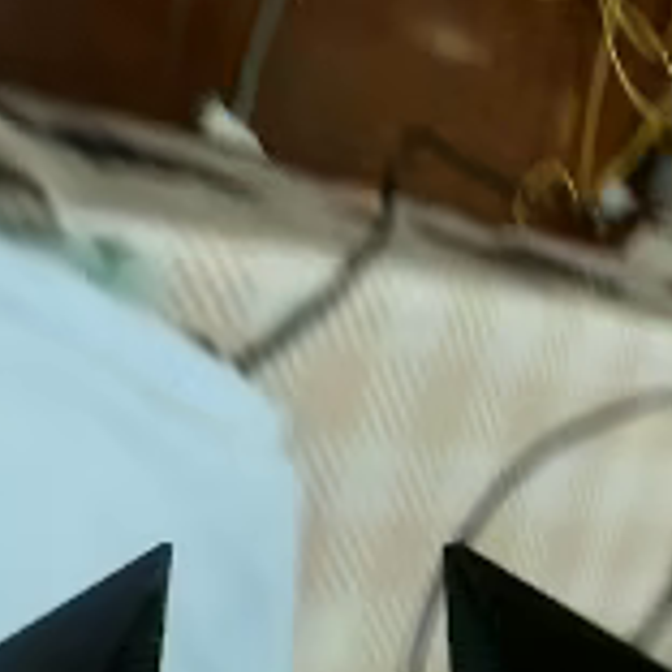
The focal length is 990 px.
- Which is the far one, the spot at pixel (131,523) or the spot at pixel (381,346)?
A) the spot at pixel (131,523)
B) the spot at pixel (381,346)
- B)
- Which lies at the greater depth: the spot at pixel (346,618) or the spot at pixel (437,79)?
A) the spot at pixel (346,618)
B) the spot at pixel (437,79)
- B)
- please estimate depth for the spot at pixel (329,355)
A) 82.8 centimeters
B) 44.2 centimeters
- B)
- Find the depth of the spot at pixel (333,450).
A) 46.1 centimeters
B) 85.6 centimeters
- A)
